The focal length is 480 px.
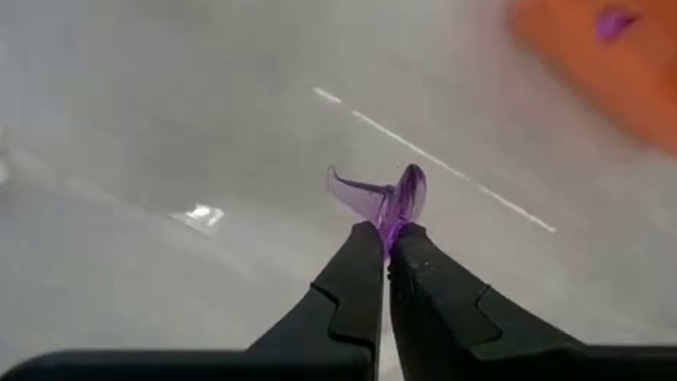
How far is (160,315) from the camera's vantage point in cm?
22.6

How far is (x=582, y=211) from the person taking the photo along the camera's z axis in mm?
265

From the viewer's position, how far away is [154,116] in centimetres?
21.3

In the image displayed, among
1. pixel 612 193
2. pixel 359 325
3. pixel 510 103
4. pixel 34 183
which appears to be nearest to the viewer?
pixel 359 325

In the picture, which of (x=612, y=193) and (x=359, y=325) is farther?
(x=612, y=193)

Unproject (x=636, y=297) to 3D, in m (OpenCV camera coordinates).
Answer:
(0.176, 0.063, 0.281)

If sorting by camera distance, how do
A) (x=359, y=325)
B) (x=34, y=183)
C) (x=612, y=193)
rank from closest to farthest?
(x=359, y=325), (x=34, y=183), (x=612, y=193)

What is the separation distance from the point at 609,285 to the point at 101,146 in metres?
0.278

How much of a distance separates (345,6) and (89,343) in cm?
19.4

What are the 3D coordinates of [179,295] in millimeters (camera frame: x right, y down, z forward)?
(-74, 49, 227)

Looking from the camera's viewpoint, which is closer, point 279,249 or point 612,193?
point 279,249

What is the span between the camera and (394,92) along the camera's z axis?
23.4 centimetres

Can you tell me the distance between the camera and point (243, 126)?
0.728ft

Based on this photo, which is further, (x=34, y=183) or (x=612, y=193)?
(x=612, y=193)

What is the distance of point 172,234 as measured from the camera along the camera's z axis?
222 millimetres

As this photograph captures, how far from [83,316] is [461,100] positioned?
8.09 inches

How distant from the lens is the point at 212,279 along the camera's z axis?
22.9 centimetres

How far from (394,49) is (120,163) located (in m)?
0.137

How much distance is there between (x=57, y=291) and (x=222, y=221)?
0.078 m

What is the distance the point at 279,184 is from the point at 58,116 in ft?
0.325

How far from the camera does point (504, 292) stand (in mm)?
263

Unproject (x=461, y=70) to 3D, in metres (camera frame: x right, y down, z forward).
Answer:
(0.062, -0.061, 0.240)

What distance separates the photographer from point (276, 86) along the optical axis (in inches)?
8.76
